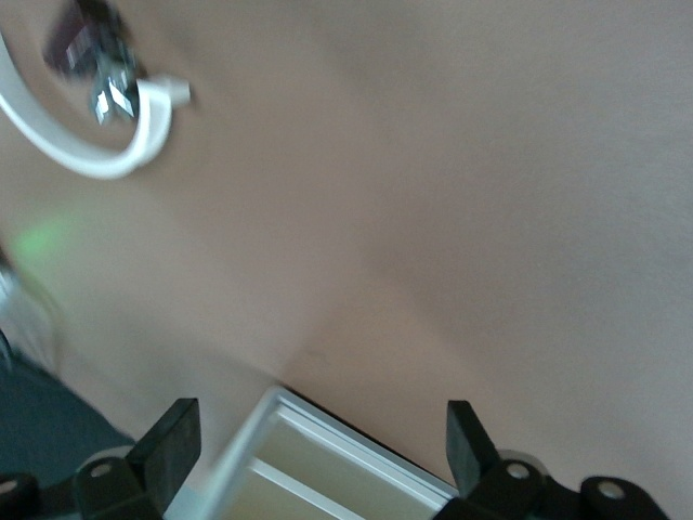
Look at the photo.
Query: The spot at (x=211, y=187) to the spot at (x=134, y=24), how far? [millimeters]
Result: ~124mm
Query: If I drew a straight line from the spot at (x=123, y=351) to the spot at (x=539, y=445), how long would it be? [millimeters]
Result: ~520mm
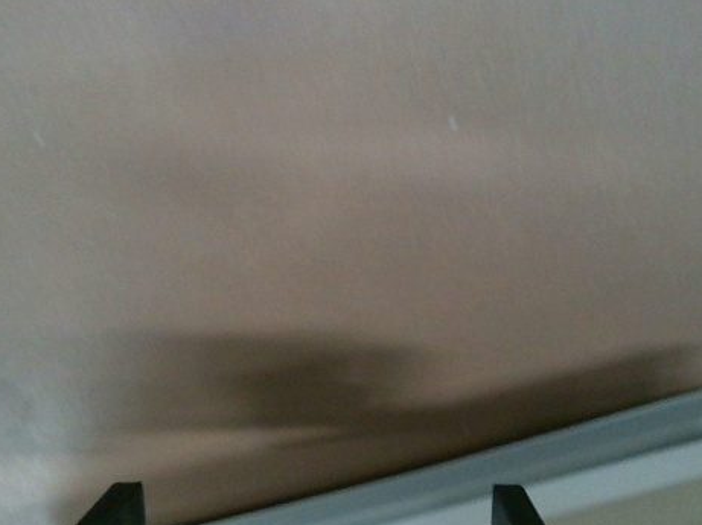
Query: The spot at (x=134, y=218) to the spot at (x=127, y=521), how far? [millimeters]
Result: ~73mm
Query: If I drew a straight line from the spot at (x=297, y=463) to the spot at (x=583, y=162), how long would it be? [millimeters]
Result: ~130mm
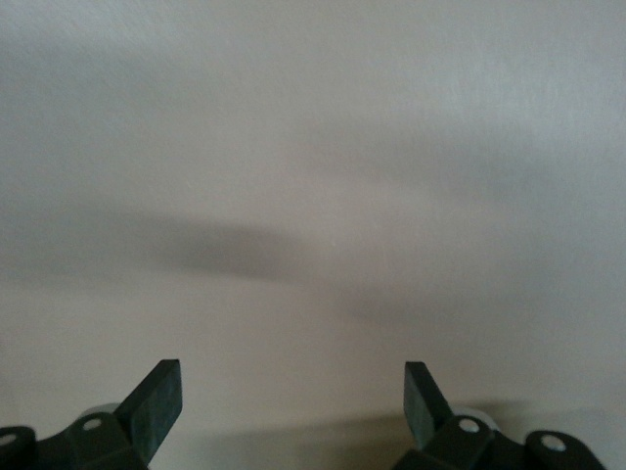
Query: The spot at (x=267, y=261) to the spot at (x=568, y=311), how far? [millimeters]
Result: ~224mm
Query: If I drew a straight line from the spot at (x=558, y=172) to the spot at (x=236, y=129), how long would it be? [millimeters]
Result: ~201mm
